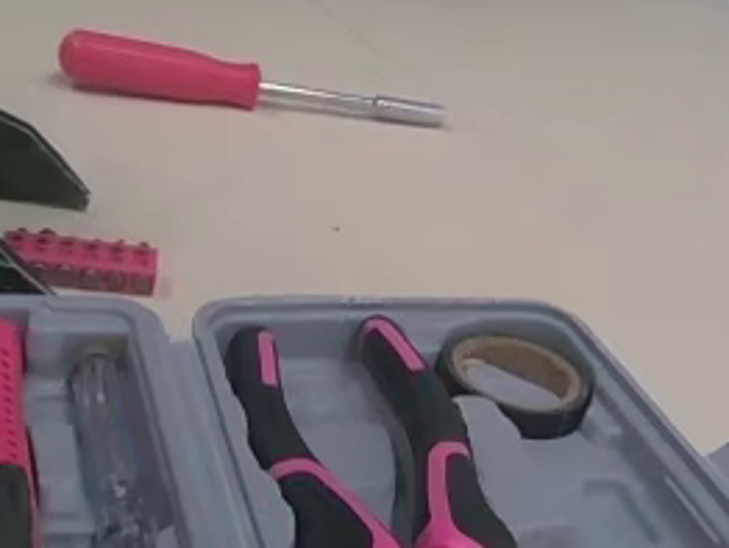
Query: distance the spot at pixel [20, 276] and the spot at pixel [212, 62]
(Unit: cm) Digits only.
Result: 20.6
Query: Is the separation between the spot at pixel [385, 490] and the camera under 50 centimeters?
Result: yep
Query: Estimate the true distance between the spot at pixel [196, 109] and the spot at pixel [324, 404]. (Unit: cm) Digits only.
Result: 23.8
Query: How far apart, point to point, are the spot at pixel [443, 410] and the spot at pixel [385, 490]? (Unit: cm) Digits only.
Result: 3.3
